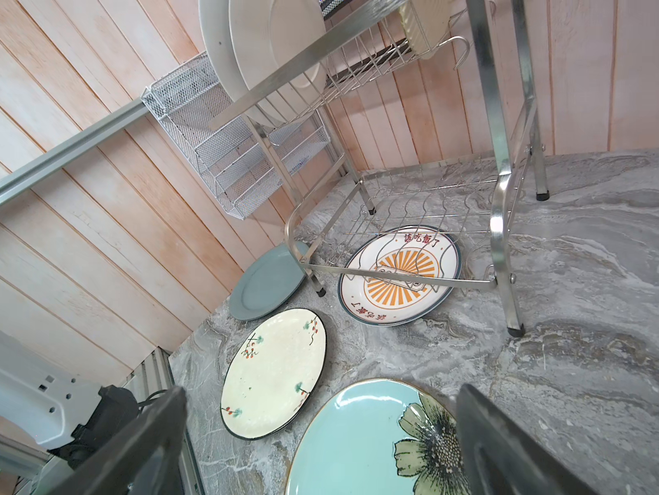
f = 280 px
In this image, the depth of the spot at pixel [183, 381] is roughly 570 mm.
Of the spot at pixel [249, 395] and the spot at pixel [25, 470], the one nearer the lens is the spot at pixel [249, 395].
In this photo, of the spot at pixel [51, 467] and the spot at pixel [569, 381], the more distant one is the spot at pixel [51, 467].
